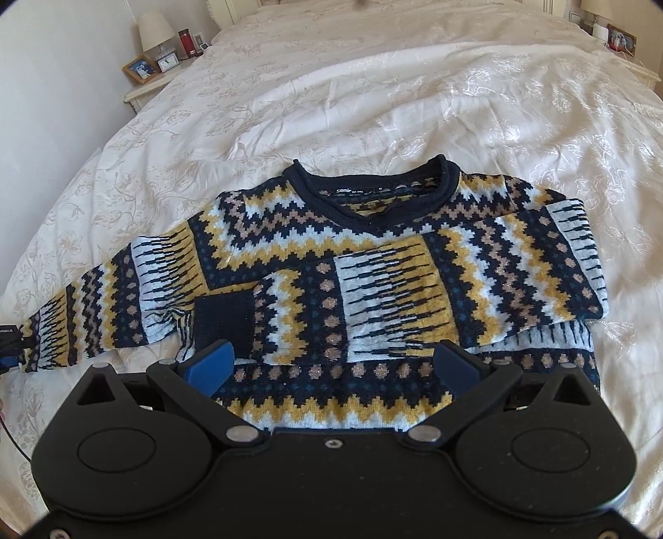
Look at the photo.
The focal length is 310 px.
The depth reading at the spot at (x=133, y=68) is 1199 millimetres.
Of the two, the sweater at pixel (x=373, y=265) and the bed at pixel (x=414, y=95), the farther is the bed.
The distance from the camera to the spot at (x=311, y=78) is 534 millimetres.
